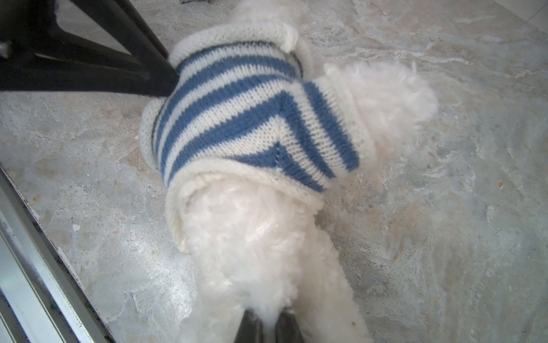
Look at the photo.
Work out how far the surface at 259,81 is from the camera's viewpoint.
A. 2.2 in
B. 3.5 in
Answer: B.
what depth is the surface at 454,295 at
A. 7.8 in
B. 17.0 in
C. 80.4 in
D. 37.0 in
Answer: A.
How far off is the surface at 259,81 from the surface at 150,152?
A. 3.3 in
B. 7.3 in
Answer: A.
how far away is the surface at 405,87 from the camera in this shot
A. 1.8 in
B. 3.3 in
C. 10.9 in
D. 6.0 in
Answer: B.
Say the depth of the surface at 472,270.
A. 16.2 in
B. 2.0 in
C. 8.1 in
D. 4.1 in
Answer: C.
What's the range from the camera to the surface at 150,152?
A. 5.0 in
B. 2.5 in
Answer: A.
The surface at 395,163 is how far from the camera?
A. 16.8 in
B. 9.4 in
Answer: B.
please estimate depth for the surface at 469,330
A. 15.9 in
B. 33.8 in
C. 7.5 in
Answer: C.
